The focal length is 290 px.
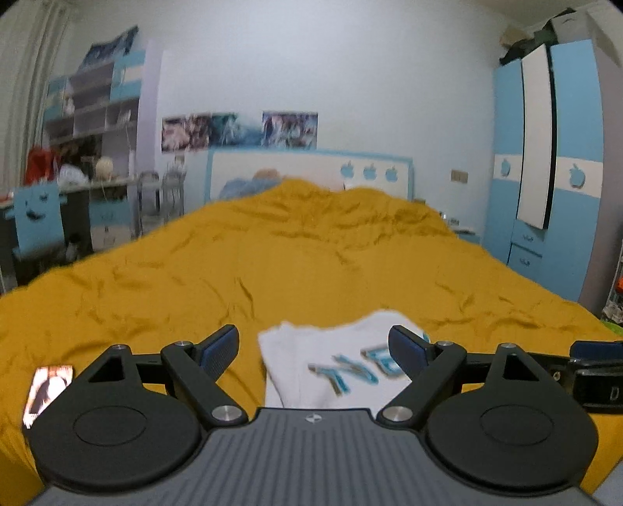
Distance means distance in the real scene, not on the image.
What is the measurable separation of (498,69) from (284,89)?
184.2 cm

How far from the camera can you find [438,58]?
1.794 meters

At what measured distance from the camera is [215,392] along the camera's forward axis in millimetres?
69

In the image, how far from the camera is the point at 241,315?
0.562 meters

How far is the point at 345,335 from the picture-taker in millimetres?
451

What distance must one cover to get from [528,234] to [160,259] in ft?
7.168

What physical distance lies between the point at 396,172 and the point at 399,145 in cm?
22.6

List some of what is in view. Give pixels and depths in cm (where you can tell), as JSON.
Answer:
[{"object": "mustard-yellow bedspread", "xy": [273, 265], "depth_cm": 86.2}, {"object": "phone", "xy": [47, 389]}, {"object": "folded white shirt", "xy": [330, 370], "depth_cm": 34.4}]

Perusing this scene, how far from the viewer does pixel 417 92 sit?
1.911 meters

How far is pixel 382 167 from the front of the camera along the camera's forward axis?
2.066 metres

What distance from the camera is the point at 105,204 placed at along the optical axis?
1.768m

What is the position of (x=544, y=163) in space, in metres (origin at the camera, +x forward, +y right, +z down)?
(1.388, 1.549, -0.643)

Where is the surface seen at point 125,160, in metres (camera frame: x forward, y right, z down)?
(1.897, -1.523, -0.810)

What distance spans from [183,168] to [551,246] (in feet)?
9.139

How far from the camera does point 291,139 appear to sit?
206.4 cm

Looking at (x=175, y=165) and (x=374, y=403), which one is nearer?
(x=374, y=403)

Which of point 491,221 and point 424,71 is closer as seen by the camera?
point 424,71

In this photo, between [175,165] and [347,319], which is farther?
[175,165]
